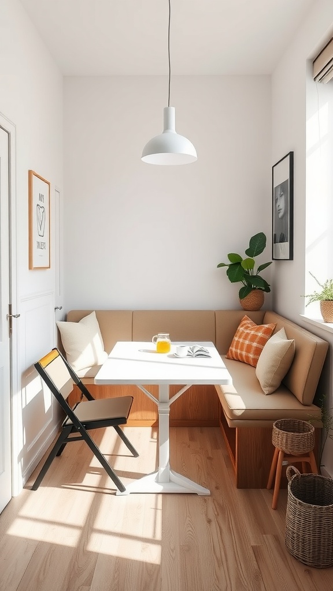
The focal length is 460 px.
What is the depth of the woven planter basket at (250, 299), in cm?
399.8
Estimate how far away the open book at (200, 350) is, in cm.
286.3
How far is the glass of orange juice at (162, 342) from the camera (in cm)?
288.7
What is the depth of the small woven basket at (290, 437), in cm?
242.6
